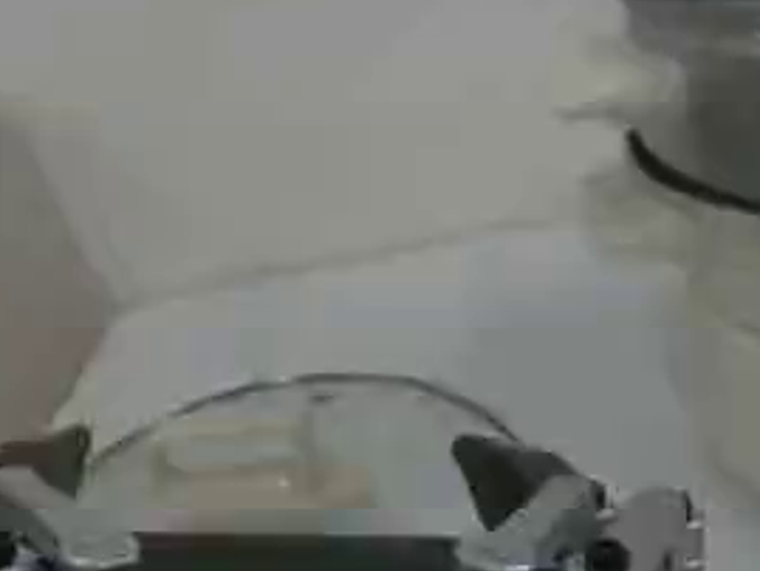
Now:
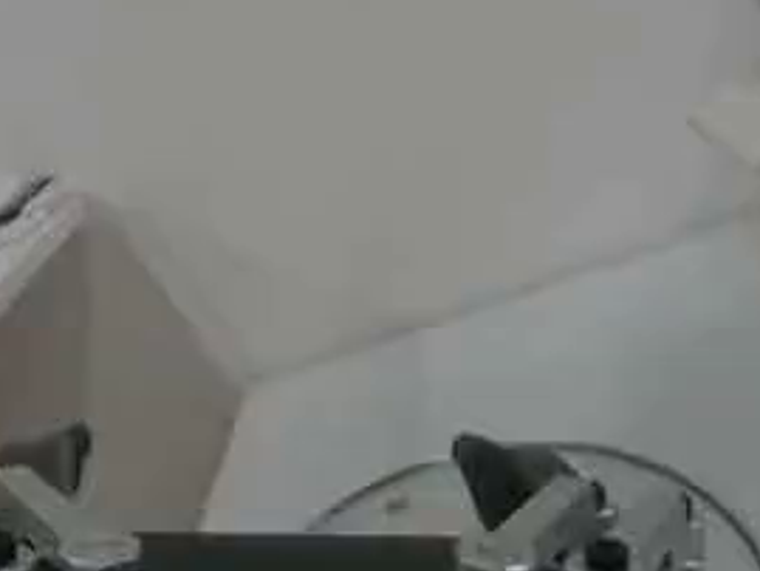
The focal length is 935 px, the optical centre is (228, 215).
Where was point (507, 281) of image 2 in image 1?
[382, 238]
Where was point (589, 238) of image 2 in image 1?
[462, 210]
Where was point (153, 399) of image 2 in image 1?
[34, 304]
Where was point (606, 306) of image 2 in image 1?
[463, 271]
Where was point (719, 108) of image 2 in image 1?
[558, 70]
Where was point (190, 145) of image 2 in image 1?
[106, 61]
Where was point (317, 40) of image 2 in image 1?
out of view
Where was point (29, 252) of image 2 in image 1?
out of view
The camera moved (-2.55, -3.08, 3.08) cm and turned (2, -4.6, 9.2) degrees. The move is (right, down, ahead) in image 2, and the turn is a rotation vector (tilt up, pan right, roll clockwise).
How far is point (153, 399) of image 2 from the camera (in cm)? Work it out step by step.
Match in image 1: (34, 304)
Lens distortion: small
Corrected for the turn = (34, 304) rotated by (-2, 4.6, -9.2) degrees = (129, 359)
Shift in y = 359 - 399 = -40 px
Pixels from centre = 359 - 215 = 144 px
Depth = (focal length * move down - pixels from centre * move ahead) / shift = (935 * (-3.08) - 144 * 3.08) / (-40) = (-2879.8 - 443.52) / (-40) = -3323.32 / (-40) = 83.1 cm
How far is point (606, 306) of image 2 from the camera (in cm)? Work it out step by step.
Match in image 1: (463, 271)
Lens distortion: small
Corrected for the turn = (463, 271) rotated by (-2, 4.6, -9.2) degrees = (554, 260)
Shift in x = 554 - 606 = -52 px
Pixels from centre = 554 - 228 = 326 px
Depth = (focal length * move right - pixels from centre * move ahead) / shift = (935 * (-2.55) - 326 * 3.08) / (-52) = (-2384.25 - 1004.08) / (-52) = -3388.33 / (-52) = 65.2 cm
